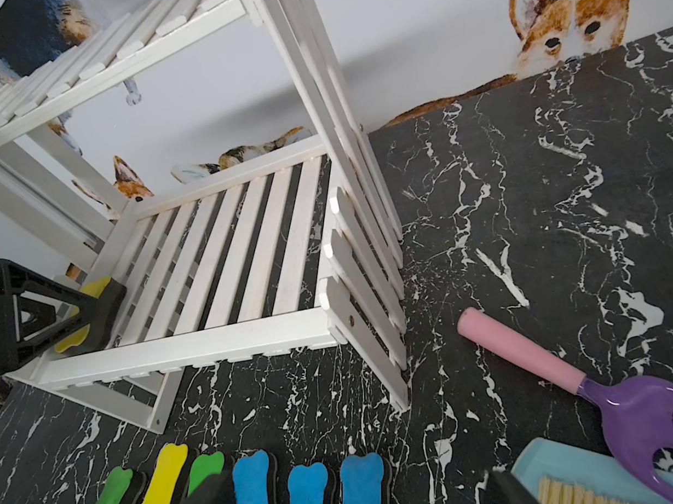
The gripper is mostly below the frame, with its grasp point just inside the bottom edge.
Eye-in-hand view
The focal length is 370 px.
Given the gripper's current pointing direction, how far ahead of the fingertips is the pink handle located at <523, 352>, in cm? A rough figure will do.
18 centimetres ahead.

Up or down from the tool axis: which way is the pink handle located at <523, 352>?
Shift down.

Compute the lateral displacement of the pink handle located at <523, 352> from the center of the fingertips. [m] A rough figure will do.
0.12 metres to the right, roughly.

